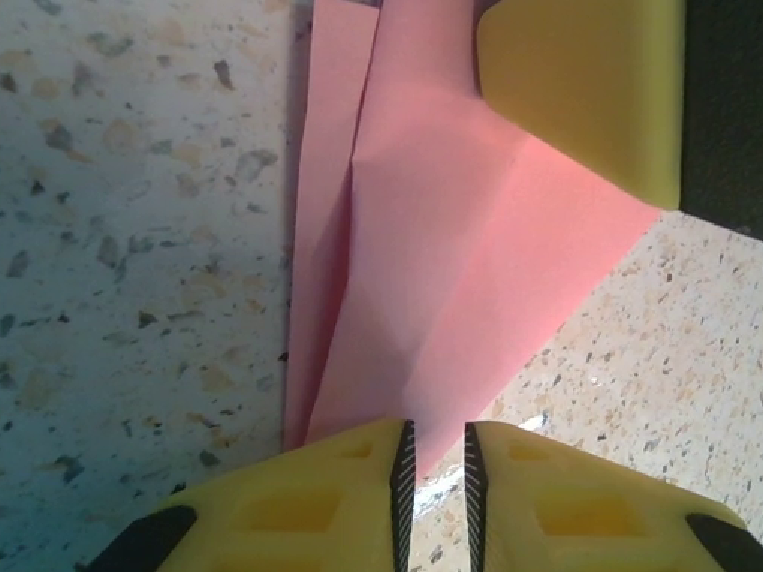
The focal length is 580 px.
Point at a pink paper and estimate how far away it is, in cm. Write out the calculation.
Position in the image: (344, 27)
Opposite edges: (306, 435), (346, 2)
Size in pixels = √((346 - 306)² + (435 - 2)²) = 435 px
True size ≈ 6.5 cm
Distance from the camera = focal length · true size / size in pixels = 580 · 6.5 / 435 = 8.7 cm
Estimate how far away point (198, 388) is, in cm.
7.9
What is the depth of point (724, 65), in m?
0.061
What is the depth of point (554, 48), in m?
0.077
